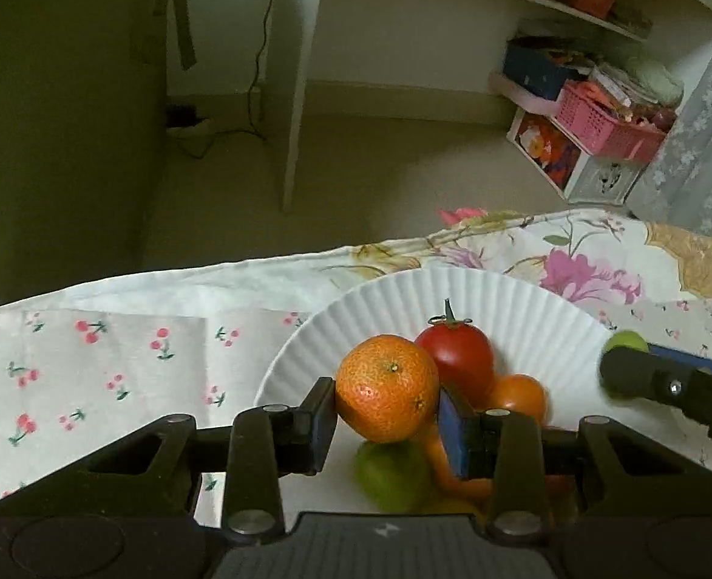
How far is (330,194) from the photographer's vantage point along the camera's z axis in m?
0.894

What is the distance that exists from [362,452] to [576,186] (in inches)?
41.71

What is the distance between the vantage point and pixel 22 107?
20.5cm

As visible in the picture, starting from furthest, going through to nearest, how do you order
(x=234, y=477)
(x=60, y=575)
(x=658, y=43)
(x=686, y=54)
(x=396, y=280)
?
(x=658, y=43) → (x=686, y=54) → (x=396, y=280) → (x=234, y=477) → (x=60, y=575)

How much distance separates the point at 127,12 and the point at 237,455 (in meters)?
0.515

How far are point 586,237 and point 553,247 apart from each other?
0.045 m

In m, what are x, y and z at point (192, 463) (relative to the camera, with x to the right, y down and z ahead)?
(-0.037, 0.038, 0.090)

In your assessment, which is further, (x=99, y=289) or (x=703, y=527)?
(x=99, y=289)

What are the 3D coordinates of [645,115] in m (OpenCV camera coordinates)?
(0.692, -0.423, 0.866)

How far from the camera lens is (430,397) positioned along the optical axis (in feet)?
0.458

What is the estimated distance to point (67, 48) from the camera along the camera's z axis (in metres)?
0.257

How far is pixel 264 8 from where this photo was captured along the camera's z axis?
0.820 m

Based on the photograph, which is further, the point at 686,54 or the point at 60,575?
the point at 686,54

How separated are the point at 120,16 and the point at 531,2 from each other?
106.5 cm

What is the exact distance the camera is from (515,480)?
0.071m

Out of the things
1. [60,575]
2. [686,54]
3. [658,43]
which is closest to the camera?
[60,575]

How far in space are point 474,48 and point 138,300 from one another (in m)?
1.151

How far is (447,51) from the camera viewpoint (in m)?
1.060

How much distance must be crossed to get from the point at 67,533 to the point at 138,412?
160 mm

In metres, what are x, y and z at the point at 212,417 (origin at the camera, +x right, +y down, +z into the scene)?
(-0.069, 0.061, 0.203)

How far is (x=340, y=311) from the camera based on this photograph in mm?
205

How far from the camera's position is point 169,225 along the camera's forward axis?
2.486 feet

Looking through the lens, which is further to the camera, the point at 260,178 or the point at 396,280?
the point at 260,178
